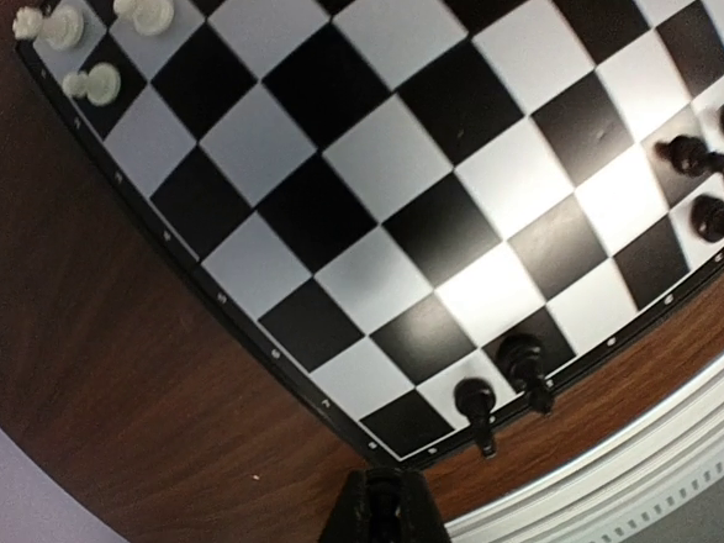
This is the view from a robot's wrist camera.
Give me the depth of pixel (255, 399). Answer: 19.9 cm
Range to pixel (380, 448)? Answer: 18.3 cm
Need the closer of pixel (687, 293) and pixel (114, 290) to the camera. Answer: pixel (687, 293)
If I'm looking through this camera, how far away is pixel (456, 196)? Answer: 13.7 cm
Estimate depth: pixel (101, 341). Answer: 19.6 cm
Find the depth of pixel (687, 145). Answer: 11.7 cm
Please compute the straight-line distance between pixel (687, 293) and pixel (687, 145). Answer: 6.5 cm
In the actual world, pixel (255, 399) is how far from pixel (380, 448)? Answer: 6.7 cm
